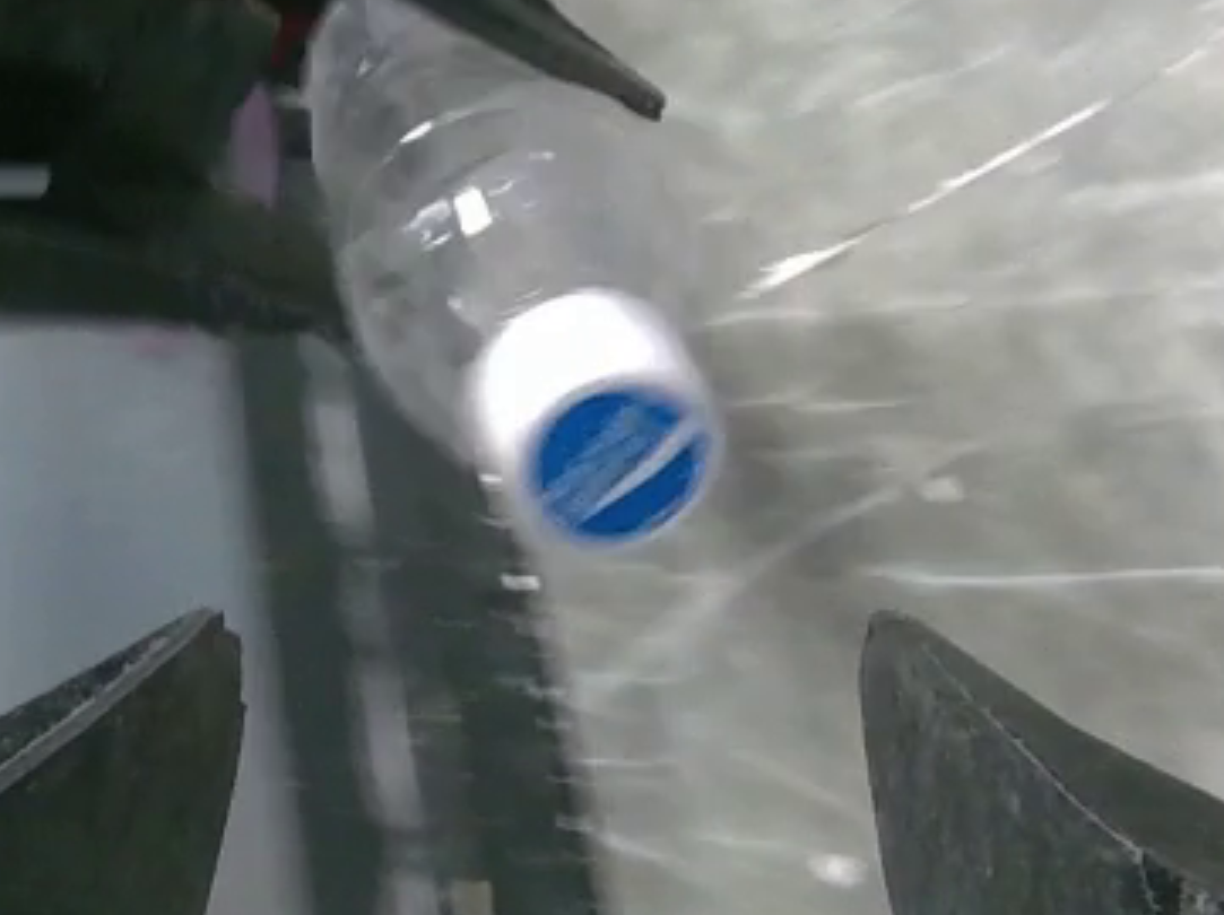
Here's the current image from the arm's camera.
Looking at the picture, what's the actual width of the bottle near [506, 232]? In millimetres, please. A rough figure will do.
57 mm

How far off is the bottle near [506, 232] from whoever took this picture? In millimetres, please. A rough figure will do.
202 mm

